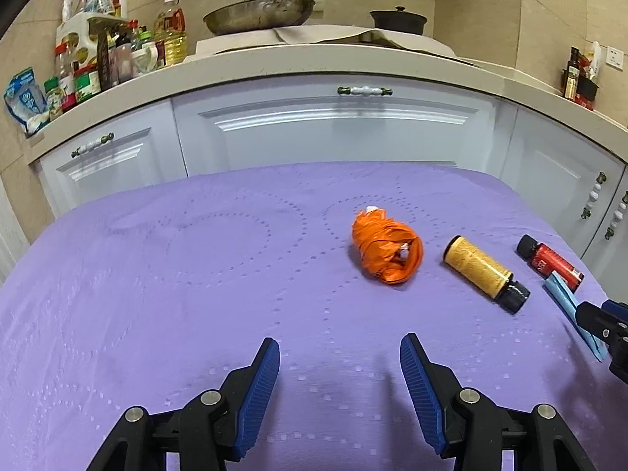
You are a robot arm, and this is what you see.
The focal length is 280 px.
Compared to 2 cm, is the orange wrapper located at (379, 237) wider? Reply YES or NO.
YES
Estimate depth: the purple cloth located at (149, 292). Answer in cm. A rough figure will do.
18 cm
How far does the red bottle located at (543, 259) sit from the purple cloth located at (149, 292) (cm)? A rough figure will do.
33 cm
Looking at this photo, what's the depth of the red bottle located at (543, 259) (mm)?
194 mm
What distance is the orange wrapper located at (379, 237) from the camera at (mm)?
178 mm
